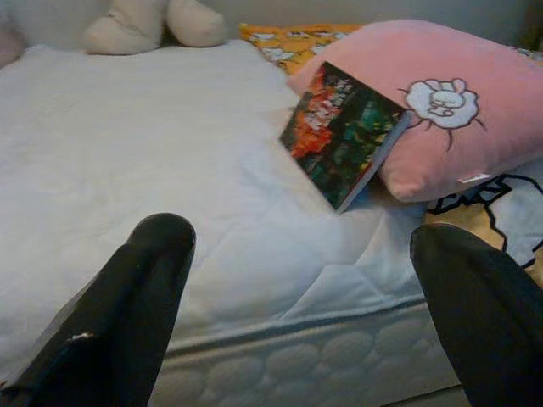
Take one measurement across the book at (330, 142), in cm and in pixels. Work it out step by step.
Real span ≈ 13.6 cm
Opposite edges: (307, 174), (371, 89)
Span in the image = √((371 - 307)² + (174 - 89)²) = 106 px
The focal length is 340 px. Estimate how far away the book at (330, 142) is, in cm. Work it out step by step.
Depth = focal length × real span / span in the image = 340 × 13.6 / 106 = 43.6 cm
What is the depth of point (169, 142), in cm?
58.2
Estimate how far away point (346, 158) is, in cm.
42.3
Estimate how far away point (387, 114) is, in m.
0.38
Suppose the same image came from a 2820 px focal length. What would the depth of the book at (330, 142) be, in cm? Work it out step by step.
Depth = focal length × real span / span in the image = 2820 × 13.6 / 106 = 361.8 cm
